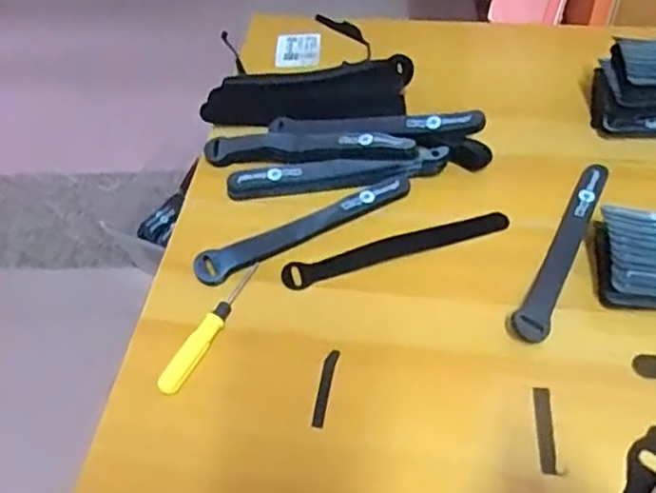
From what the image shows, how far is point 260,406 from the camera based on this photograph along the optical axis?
1.533 feet

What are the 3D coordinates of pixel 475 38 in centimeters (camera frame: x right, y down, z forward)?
(16.4, -23.1, 71.6)

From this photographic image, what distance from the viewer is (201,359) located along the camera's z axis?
0.488 metres

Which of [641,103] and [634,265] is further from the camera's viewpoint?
[641,103]

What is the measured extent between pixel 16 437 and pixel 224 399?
735 mm

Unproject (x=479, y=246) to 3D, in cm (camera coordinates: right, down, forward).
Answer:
(12.8, 0.0, 54.3)

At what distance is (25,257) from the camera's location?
1.217m

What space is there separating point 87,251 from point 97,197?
0.428 ft

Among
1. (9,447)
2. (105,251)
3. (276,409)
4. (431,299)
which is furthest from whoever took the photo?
(105,251)

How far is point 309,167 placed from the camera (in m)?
0.585

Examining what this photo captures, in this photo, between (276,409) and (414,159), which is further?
(414,159)

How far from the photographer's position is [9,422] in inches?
40.83

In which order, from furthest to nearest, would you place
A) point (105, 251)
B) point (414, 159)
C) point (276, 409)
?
point (105, 251)
point (414, 159)
point (276, 409)

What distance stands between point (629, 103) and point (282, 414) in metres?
0.413

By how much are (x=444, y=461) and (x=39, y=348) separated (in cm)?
85.1

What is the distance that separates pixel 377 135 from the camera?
57.9 cm

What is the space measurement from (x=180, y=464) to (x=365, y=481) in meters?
0.127

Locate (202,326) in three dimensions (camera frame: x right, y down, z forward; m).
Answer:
(-0.097, 0.062, 0.499)

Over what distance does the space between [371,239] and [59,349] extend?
73.9 centimetres

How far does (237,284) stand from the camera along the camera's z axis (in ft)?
1.721

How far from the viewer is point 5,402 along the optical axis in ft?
3.426

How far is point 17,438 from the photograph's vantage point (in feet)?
3.401

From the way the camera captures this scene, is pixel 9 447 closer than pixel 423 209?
No
